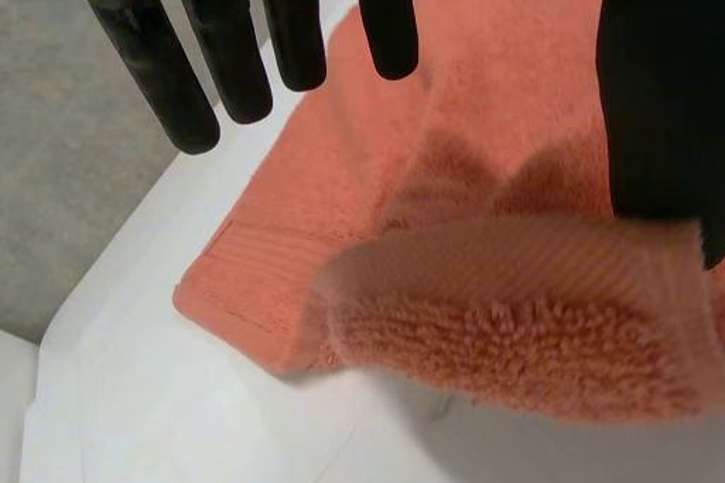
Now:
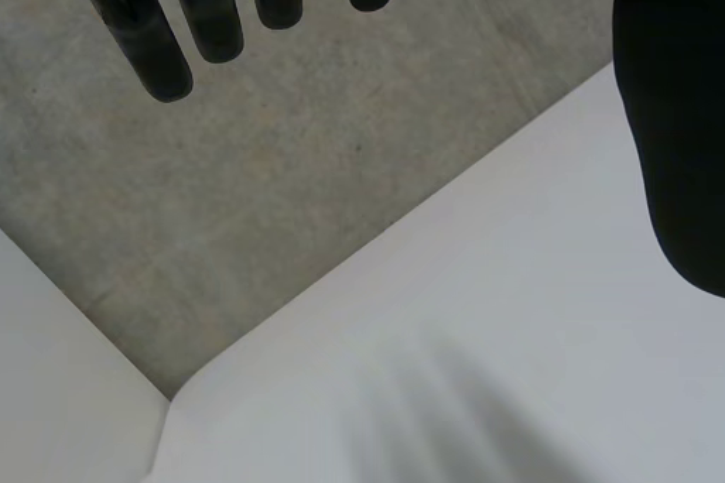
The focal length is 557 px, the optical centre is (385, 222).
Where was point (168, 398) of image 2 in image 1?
[36, 343]
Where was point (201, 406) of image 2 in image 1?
[67, 333]
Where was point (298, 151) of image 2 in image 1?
[85, 62]
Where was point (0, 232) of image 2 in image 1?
out of view
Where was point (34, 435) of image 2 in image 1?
out of view
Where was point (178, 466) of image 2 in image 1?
[57, 386]
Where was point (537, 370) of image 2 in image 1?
[328, 173]
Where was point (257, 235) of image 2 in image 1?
[72, 159]
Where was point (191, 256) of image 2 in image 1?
[6, 198]
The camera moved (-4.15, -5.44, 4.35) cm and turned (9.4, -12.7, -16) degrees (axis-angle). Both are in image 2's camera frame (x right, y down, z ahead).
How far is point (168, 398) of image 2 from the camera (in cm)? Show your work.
Same point in image 1: (36, 343)
Lens distortion: small
Without the rotation = (36, 343) rotated by (-9.4, 12.7, 16) degrees = (150, 344)
Parallax in y = 344 − 398 = -54 px
Pixels from centre = 344 − 222 = 122 px
Depth = (focal length × move down − pixels from centre × move ahead) ÷ parallax = (557 × (-5.44) − 122 × 4.35) ÷ (-54) = (-3030.08 − 530.7) ÷ (-54) = -3560.78 ÷ (-54) = 65.9 cm
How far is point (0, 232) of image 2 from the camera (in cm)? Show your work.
Same point in image 1: out of view, so can't triangulate
Depth ≈ 56.1 cm
